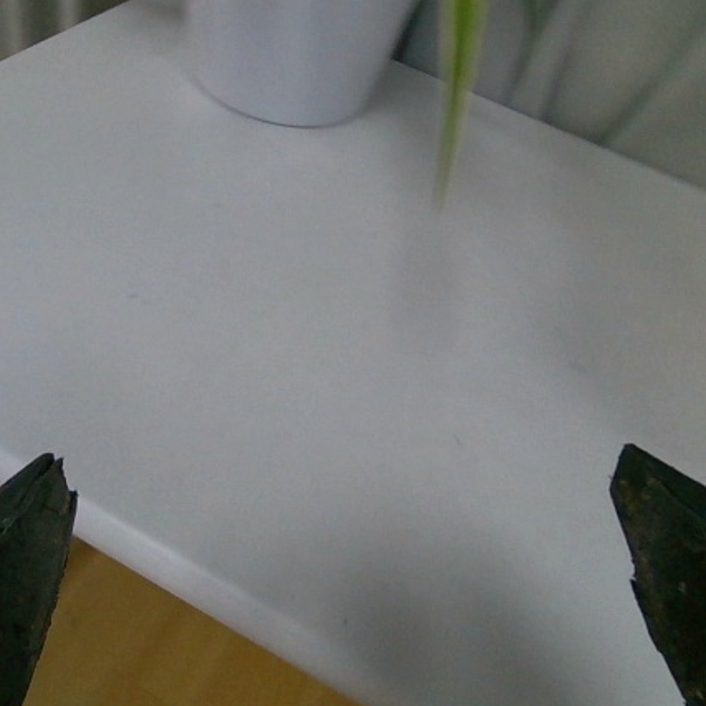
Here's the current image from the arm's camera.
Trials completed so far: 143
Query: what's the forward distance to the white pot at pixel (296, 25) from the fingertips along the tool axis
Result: approximately 37.3 cm
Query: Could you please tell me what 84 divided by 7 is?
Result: 84 divided by 7 is 12.
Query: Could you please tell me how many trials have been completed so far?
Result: So far, 143 trials have been completed.
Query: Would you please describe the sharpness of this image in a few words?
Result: Soft and slightly blurry
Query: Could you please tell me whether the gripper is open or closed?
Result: The gripper is open.
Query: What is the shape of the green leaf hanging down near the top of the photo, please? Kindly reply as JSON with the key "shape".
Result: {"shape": "long, narrow and pointed"}
